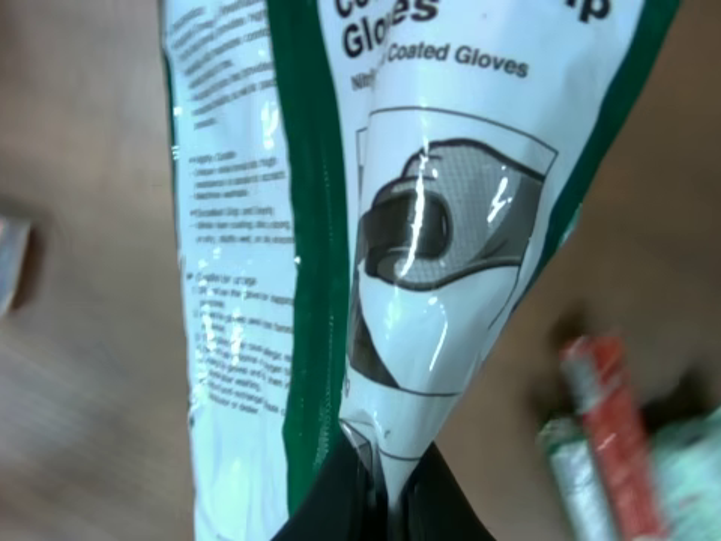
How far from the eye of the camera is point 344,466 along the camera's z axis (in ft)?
0.243

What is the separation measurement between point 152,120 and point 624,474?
1.256 feet

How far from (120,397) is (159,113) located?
210mm

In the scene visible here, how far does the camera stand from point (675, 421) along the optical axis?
0.298 m

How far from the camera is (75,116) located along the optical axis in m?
0.367

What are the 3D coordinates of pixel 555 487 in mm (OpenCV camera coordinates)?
(129, 144, 314)

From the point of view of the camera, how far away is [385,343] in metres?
0.071

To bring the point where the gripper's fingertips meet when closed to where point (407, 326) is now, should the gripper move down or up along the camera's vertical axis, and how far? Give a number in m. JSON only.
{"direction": "up", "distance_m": 0.026}

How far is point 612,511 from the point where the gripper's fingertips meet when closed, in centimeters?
24.6

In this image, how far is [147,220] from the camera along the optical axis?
0.360 m

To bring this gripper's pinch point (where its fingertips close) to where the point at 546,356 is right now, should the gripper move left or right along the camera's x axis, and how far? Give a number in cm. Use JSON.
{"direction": "right", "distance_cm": 11.7}

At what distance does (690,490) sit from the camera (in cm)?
26.9

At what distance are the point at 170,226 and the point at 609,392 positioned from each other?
310 millimetres

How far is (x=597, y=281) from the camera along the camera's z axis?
305 mm

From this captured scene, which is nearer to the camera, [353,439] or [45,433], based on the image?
[353,439]

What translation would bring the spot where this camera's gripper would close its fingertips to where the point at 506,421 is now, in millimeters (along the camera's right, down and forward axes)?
(93, 66, 224)

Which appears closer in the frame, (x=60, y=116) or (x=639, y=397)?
(x=639, y=397)

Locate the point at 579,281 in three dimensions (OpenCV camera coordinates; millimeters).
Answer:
(141, 7, 307)

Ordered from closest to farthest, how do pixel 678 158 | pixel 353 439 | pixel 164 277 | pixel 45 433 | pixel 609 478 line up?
1. pixel 353 439
2. pixel 609 478
3. pixel 678 158
4. pixel 164 277
5. pixel 45 433

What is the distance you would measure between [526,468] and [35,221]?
39.7 centimetres

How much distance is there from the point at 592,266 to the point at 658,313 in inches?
1.99

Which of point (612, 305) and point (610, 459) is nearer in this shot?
point (610, 459)

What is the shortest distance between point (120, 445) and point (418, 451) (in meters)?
0.368

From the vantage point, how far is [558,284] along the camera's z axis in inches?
12.18

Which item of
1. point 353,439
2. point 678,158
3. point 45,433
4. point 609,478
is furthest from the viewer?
point 45,433

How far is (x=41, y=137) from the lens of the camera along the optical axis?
373 millimetres

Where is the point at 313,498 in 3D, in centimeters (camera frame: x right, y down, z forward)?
(-0.6, 3.0, 6.5)
